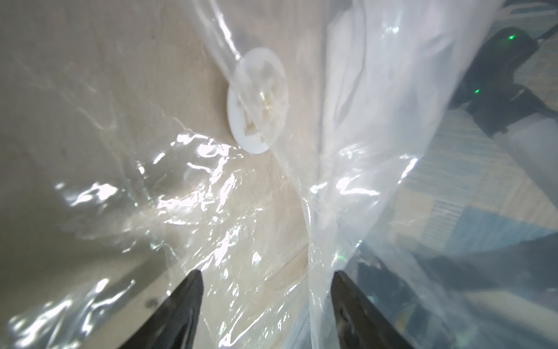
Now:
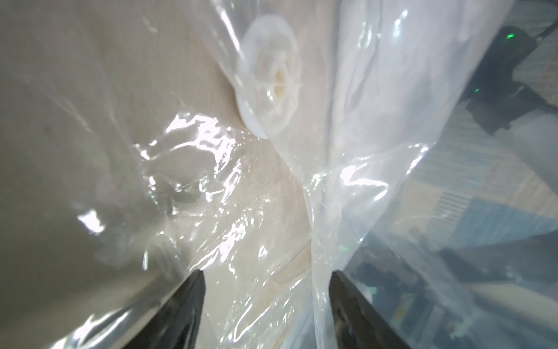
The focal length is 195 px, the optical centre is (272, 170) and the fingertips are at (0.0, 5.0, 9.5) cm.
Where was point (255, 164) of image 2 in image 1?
[247, 176]
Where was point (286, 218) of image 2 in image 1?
[278, 226]
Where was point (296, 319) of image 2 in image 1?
[291, 325]
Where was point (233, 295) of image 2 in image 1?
[228, 299]
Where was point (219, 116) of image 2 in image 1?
[212, 135]
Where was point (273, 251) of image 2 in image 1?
[265, 257]
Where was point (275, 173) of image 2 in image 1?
[266, 184]
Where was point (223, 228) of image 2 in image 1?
[217, 235]
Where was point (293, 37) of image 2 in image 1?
[280, 65]
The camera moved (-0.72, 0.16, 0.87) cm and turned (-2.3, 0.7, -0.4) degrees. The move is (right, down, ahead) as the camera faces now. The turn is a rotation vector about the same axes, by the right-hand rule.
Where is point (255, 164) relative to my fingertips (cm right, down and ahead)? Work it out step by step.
In image 1: (247, 176)
Lens distortion: small
Without the rotation = (247, 176) rotated by (2.3, -0.7, 0.4) degrees = (245, 168)
Shift in x = 245 - 255 = -10 px
Pixels from centre = 245 - 272 = -27 px
Depth = (focal length * move right - pixels from centre * move ahead) / shift = (195 * (-0.72) - (-27) * 0.87) / (-10) = (-140.4 - (-23.49)) / (-10) = -116.91 / (-10) = 11.7 cm
Right of the camera = (x - centre x) * depth / focal length = (255 - 272) * 11.7 / 195 = -1.0 cm
Down from the camera = (y - centre y) * depth / focal length = (164 - 170) * 11.7 / 195 = -0.4 cm
Offset = (right, down, depth) - fingertips = (-1.0, -0.4, 11.7) - (0.0, 5.0, 9.5) = (-1.0, -5.4, 2.2) cm
If I closed now, would that point be between the fingertips? no
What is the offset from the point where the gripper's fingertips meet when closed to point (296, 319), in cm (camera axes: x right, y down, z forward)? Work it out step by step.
In image 1: (291, 325)
Lens distortion: small
Without the rotation = (291, 325) rotated by (2.3, -0.7, 0.4) degrees = (287, 313)
Shift in x = 287 - 296 = -9 px, too small to triangulate
Depth: about 27.2 cm
Right of the camera: about 3.4 cm
Down from the camera: about 19.5 cm
Offset = (right, down, depth) - fingertips = (3.4, 19.5, 27.2) - (0.0, 5.0, 9.5) = (3.4, 14.5, 17.7) cm
If I closed now, would that point be between the fingertips? no
